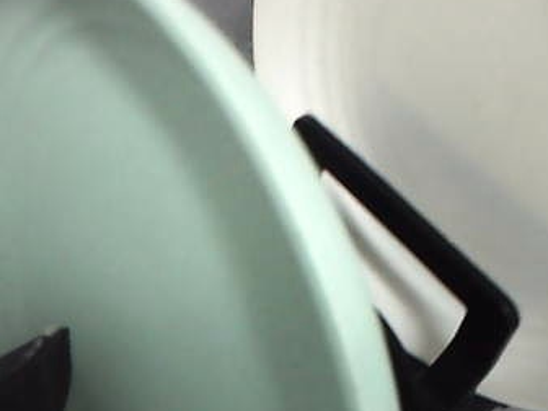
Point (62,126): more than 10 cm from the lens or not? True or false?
true
